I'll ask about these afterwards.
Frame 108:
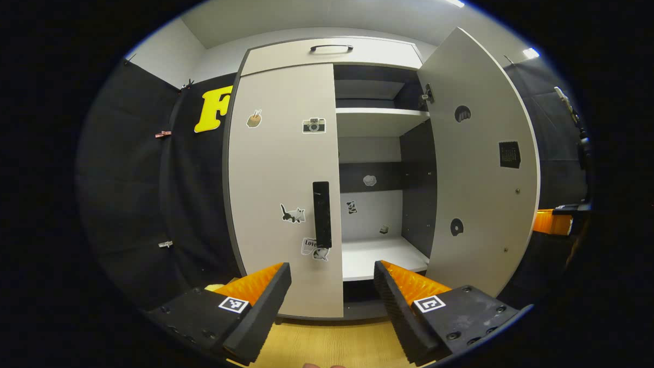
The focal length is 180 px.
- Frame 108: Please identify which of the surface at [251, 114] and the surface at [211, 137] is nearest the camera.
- Looks like the surface at [251, 114].
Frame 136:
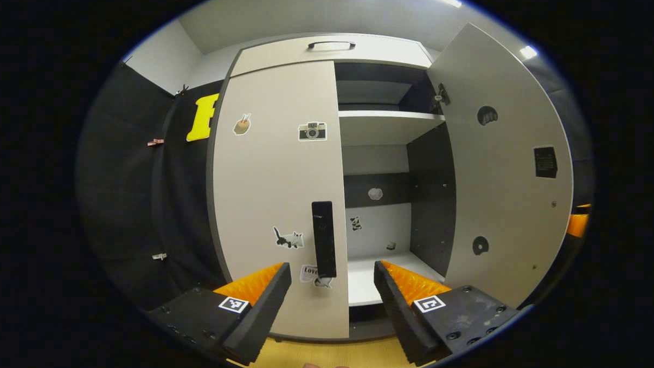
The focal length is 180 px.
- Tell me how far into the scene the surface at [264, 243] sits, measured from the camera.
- Depth: 28.4cm.
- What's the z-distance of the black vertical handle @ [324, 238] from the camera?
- Its depth is about 24.5cm.
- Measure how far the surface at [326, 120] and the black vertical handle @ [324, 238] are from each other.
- Roughly 22.0cm in a straight line.
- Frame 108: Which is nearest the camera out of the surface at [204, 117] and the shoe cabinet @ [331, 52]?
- It looks like the shoe cabinet @ [331, 52] is nearer.
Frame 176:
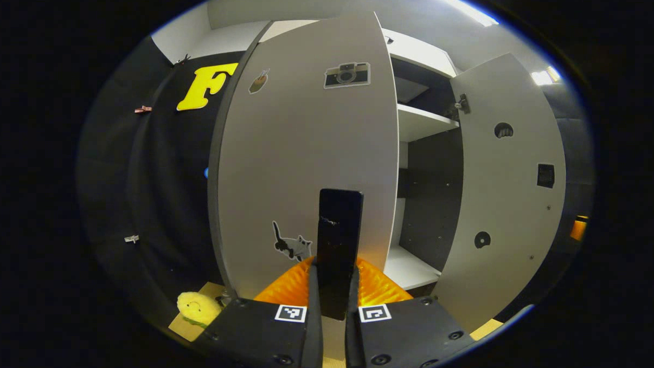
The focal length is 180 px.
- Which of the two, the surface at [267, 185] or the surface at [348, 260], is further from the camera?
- The surface at [267, 185], it's more distant.
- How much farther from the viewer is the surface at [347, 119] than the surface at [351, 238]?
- by 3.1cm
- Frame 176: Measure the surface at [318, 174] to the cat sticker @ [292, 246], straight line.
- roughly 7.5cm
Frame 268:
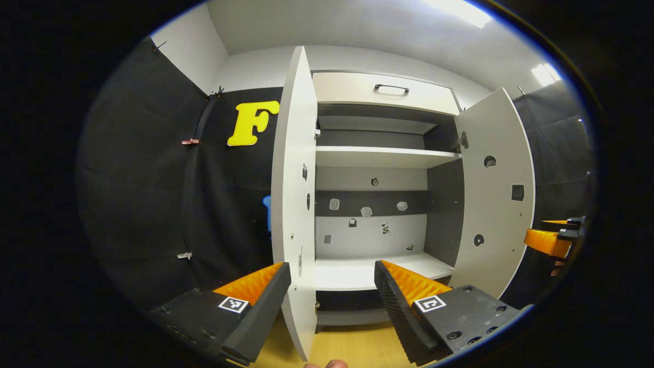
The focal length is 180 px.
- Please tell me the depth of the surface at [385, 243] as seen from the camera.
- That's 47.5cm.
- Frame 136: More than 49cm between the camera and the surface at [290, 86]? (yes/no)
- no
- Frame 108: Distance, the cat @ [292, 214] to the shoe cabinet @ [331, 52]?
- It's about 47.3cm.
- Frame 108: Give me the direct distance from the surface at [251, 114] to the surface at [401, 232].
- 69.2cm
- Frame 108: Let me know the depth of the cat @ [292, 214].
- Estimated at 35.3cm.
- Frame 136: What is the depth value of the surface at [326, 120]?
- Roughly 28.5cm.
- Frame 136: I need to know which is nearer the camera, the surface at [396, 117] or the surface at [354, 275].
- The surface at [396, 117], it seems.
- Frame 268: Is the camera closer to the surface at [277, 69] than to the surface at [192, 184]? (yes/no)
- no
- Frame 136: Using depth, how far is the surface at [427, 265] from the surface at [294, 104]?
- My estimate is 59.2cm.
